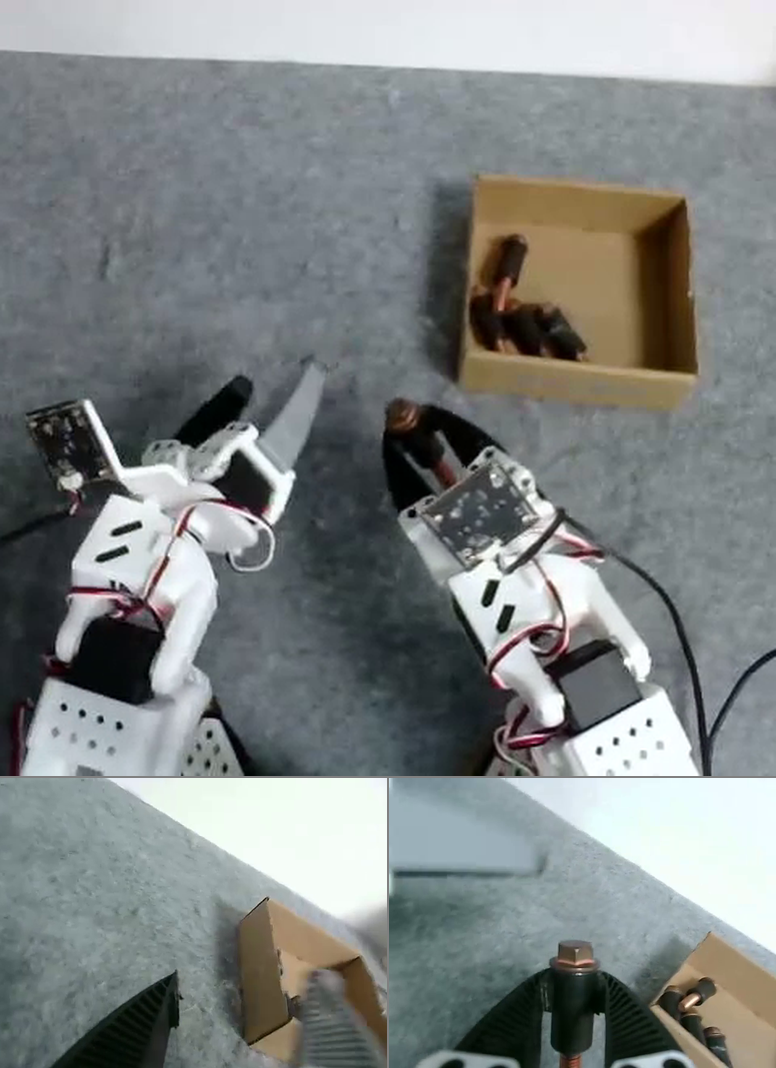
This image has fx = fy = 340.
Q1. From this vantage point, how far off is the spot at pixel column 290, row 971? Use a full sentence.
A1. In this image, the depth of the spot at pixel column 290, row 971 is roughly 35.9 centimetres.

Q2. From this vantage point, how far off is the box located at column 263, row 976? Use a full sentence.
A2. In this image, the depth of the box located at column 263, row 976 is roughly 27.6 centimetres.

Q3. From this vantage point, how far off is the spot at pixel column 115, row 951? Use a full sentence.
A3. In this image, the depth of the spot at pixel column 115, row 951 is roughly 23.7 centimetres.

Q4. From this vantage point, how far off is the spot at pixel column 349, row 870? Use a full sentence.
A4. In this image, the depth of the spot at pixel column 349, row 870 is roughly 48.3 centimetres.

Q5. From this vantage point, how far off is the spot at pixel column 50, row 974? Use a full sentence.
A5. In this image, the depth of the spot at pixel column 50, row 974 is roughly 19.8 centimetres.

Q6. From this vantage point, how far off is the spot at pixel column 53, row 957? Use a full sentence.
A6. In this image, the depth of the spot at pixel column 53, row 957 is roughly 20.6 centimetres.

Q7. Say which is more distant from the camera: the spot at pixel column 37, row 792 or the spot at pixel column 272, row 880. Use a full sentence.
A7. Seen from the camera, of the spot at pixel column 37, row 792 and the spot at pixel column 272, row 880 the further one is the spot at pixel column 272, row 880.

